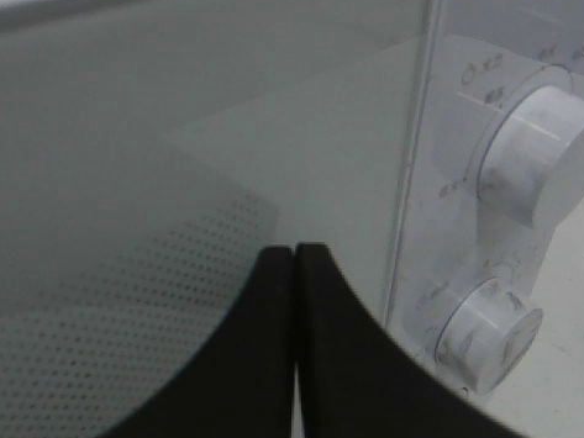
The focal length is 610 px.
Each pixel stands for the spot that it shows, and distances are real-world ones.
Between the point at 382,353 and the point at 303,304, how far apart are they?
2.2 cm

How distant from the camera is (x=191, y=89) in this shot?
0.302 feet

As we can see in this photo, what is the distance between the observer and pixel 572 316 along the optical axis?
0.347 metres

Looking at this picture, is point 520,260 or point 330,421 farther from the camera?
point 520,260

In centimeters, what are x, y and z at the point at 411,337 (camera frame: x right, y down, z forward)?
(3.4, 3.4, 17.9)

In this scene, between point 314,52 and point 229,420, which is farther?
point 314,52

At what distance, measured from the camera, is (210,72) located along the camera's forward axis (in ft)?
0.303

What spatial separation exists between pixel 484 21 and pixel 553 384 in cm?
24.5

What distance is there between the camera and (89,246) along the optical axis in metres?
0.095

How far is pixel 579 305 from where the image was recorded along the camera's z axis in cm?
35.3

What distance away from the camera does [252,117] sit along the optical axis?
0.335 feet

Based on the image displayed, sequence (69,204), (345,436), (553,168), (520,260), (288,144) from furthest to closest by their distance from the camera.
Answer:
(520,260) → (553,168) → (288,144) → (69,204) → (345,436)

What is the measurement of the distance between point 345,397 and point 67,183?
4.9 centimetres

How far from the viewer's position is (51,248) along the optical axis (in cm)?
9.1

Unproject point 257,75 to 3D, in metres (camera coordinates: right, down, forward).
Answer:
(-0.006, -0.023, 0.098)

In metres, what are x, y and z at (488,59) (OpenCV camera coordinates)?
(0.042, -0.034, 0.130)

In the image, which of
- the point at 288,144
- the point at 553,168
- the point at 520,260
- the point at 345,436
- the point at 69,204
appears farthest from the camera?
the point at 520,260

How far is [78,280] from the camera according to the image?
0.320ft

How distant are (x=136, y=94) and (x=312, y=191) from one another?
4.5 centimetres

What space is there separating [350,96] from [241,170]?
0.084ft

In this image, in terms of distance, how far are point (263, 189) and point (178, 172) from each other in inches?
0.76

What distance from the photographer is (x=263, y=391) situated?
0.072 metres

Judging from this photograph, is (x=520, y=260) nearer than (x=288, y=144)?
No
